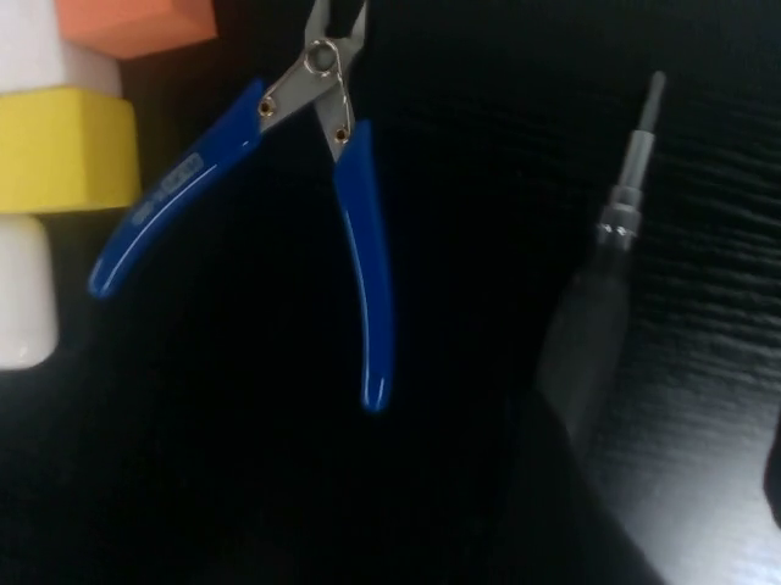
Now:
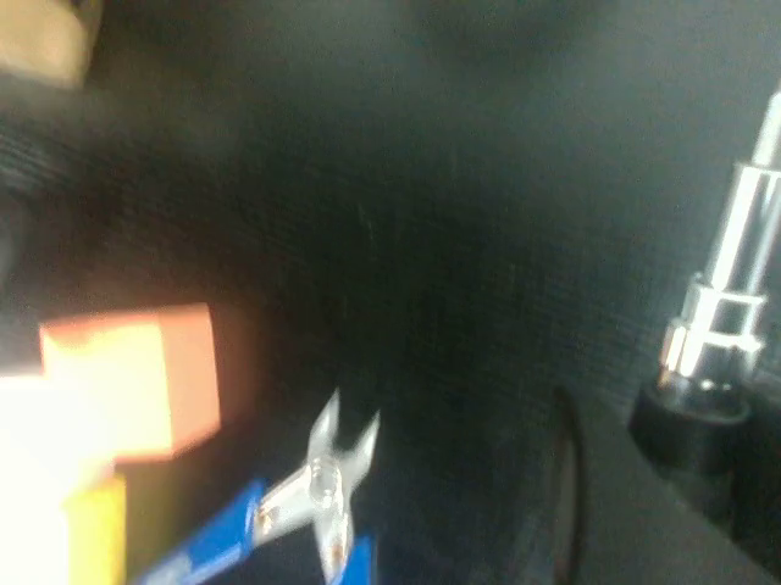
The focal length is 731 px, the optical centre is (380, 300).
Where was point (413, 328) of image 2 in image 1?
out of view
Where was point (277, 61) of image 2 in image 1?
out of view
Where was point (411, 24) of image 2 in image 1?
out of view
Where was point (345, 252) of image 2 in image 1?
out of view
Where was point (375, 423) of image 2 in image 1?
[368, 7]
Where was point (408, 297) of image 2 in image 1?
out of view
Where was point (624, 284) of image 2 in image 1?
out of view
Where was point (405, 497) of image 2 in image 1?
[404, 78]
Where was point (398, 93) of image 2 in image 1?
out of view
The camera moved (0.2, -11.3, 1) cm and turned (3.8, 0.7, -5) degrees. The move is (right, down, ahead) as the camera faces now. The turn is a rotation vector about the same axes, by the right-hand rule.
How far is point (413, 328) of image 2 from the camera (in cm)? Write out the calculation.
Same point in image 1: out of view, so can't triangulate
Depth ≈ 22.1 cm
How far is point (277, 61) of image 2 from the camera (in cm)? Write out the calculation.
Same point in image 1: out of view, so can't triangulate
Depth ≈ 22.2 cm
